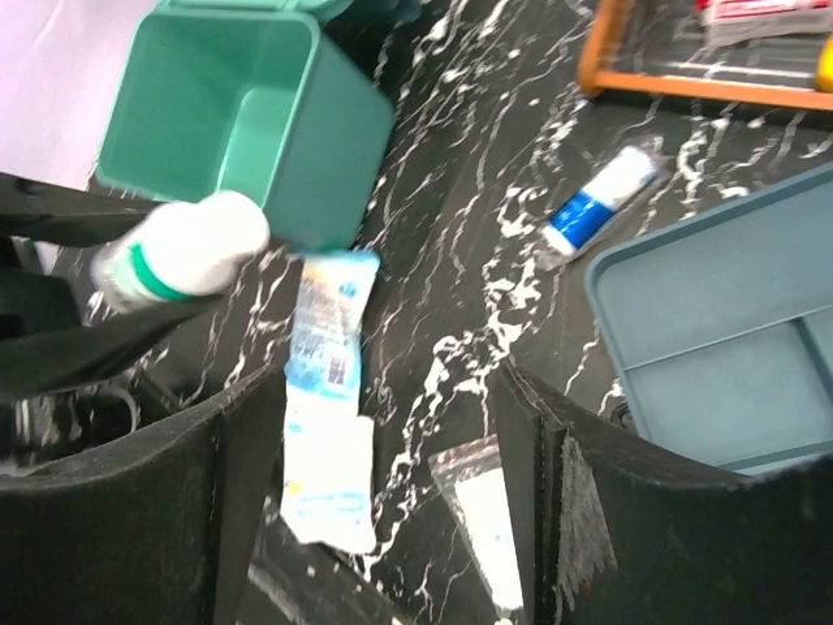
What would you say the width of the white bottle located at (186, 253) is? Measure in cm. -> about 4.6 cm
